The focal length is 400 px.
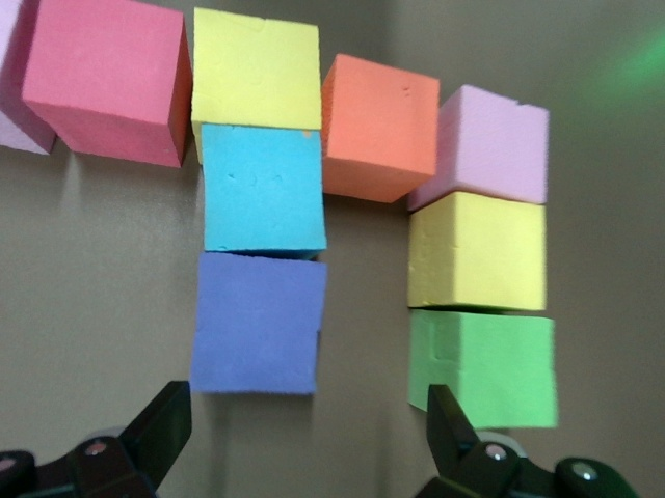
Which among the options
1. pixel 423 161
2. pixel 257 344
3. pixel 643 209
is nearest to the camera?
pixel 257 344

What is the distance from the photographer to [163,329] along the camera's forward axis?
226 mm

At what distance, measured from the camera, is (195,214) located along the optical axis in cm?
24.0

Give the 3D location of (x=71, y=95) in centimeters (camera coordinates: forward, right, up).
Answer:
(17.5, -11.6, 6.9)

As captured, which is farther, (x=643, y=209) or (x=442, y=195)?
(x=643, y=209)

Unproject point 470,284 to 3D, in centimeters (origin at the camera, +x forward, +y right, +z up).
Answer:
(21.7, 7.2, -1.7)

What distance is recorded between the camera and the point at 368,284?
0.26 meters

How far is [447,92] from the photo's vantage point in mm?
300

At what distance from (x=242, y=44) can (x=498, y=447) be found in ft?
0.67

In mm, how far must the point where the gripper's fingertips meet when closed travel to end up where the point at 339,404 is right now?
89

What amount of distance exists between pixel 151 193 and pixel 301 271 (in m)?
0.11

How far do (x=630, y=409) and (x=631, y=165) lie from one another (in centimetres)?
20.1

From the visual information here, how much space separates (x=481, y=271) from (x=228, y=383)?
0.14 metres

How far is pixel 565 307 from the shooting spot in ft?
0.99

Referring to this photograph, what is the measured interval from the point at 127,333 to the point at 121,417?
0.04 metres

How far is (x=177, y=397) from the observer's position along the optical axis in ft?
0.46

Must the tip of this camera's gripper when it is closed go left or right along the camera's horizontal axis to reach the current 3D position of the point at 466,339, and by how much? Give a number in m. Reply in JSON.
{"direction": "right", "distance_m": 0.079}

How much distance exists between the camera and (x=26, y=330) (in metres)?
0.21

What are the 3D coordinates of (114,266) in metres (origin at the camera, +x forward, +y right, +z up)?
(0.224, -0.124, -0.007)

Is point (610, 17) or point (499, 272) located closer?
point (499, 272)

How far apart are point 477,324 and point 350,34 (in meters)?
0.22

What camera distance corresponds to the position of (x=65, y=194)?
0.729ft

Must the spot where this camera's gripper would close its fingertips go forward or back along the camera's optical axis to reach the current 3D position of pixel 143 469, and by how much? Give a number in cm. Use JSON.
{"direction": "back", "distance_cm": 5.1}

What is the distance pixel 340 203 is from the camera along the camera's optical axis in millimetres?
265

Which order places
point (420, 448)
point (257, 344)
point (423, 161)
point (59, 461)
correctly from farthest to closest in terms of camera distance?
1. point (420, 448)
2. point (423, 161)
3. point (257, 344)
4. point (59, 461)

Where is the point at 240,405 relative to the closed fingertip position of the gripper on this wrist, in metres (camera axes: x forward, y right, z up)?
(0.067, -0.045, -0.025)
